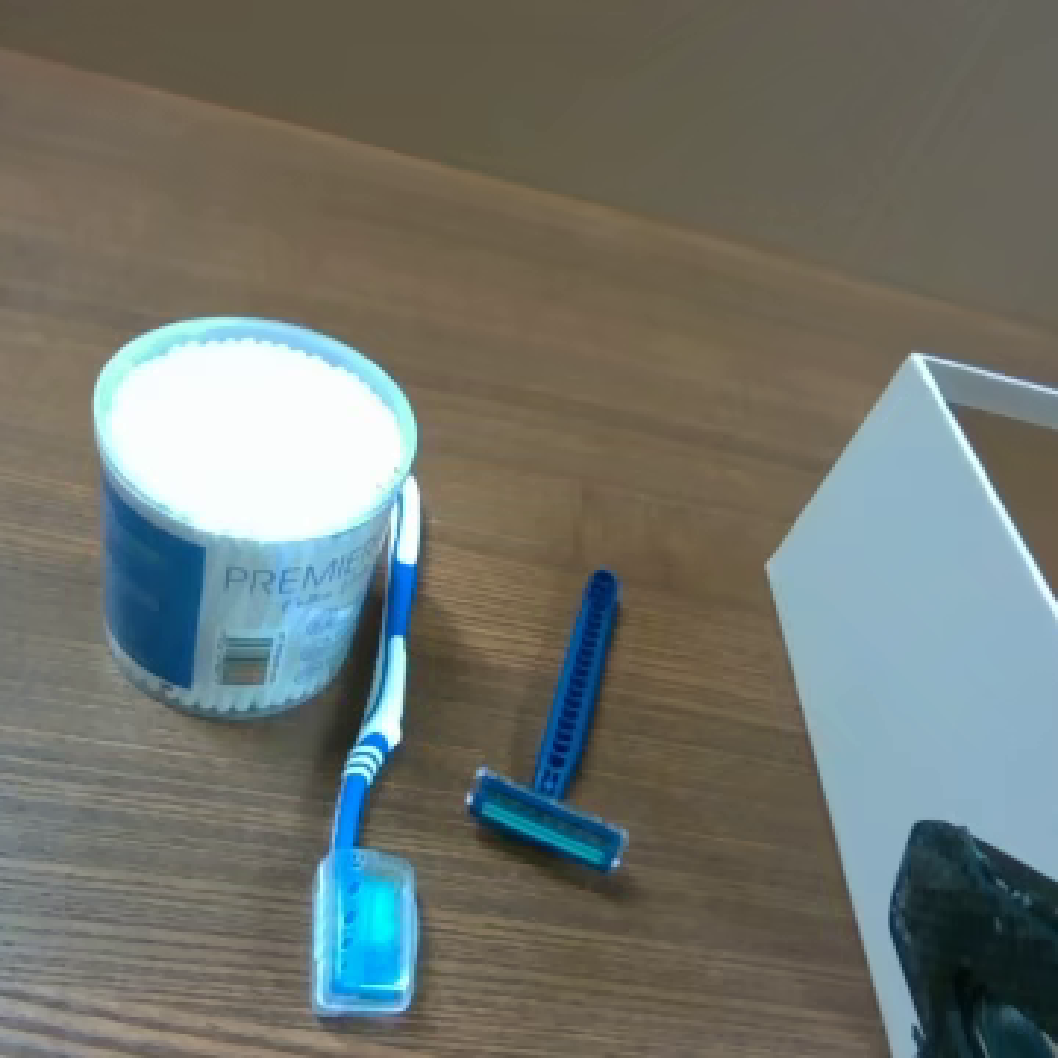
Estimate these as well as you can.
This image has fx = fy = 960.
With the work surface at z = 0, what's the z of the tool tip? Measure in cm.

14.4 centimeters.

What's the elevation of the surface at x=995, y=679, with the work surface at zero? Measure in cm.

7.8 centimeters.

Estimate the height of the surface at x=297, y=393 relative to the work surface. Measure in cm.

7.9 centimeters.

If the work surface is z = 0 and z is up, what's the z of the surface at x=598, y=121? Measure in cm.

4.8 centimeters.

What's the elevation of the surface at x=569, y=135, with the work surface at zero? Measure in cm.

3.6 centimeters.

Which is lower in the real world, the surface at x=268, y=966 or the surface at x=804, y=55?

The surface at x=268, y=966.

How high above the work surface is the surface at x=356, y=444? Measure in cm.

7.7 centimeters.

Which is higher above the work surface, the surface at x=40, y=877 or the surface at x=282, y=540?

The surface at x=282, y=540.

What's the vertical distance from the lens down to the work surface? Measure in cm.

23.1 centimeters.

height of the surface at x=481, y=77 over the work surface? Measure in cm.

5.4 centimeters.

